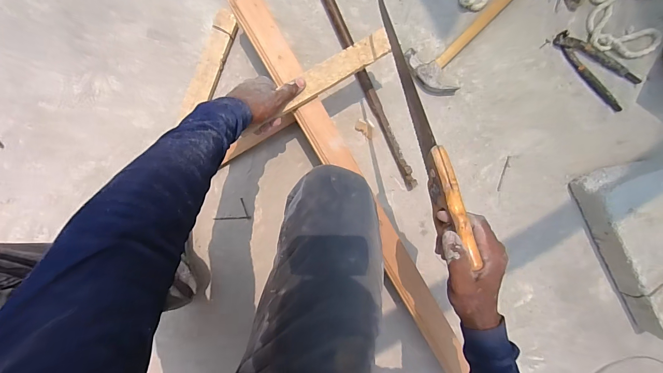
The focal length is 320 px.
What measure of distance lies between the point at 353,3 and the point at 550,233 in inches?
25.64

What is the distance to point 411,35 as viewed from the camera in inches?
26.28

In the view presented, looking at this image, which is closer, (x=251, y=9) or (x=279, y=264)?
(x=279, y=264)

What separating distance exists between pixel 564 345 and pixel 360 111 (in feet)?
2.334

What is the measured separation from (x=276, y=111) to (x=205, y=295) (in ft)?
1.372

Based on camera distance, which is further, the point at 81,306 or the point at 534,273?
the point at 534,273

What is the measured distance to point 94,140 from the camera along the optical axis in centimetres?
62.0

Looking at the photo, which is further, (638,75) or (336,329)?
(638,75)

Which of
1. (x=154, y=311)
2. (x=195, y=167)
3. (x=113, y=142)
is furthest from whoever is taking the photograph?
(x=113, y=142)

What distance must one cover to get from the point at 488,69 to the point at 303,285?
582 millimetres

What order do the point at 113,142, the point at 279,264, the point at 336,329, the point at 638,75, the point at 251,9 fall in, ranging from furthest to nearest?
the point at 638,75, the point at 113,142, the point at 251,9, the point at 279,264, the point at 336,329

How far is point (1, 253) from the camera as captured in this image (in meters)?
0.269

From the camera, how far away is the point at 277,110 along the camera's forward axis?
509 mm

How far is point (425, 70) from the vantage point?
64.8 centimetres

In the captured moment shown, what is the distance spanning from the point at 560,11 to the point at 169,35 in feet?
2.645

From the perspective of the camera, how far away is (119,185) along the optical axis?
27.2cm

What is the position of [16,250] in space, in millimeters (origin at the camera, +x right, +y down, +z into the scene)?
(-272, 56, 281)

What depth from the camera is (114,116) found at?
631mm

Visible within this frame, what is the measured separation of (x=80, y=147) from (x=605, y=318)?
1177mm

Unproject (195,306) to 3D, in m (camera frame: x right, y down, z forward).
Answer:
(-0.283, 0.248, 0.673)

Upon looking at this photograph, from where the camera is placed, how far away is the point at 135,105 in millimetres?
633

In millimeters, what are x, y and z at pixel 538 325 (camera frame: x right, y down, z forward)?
(468, 314, 733)

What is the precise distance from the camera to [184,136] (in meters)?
0.350
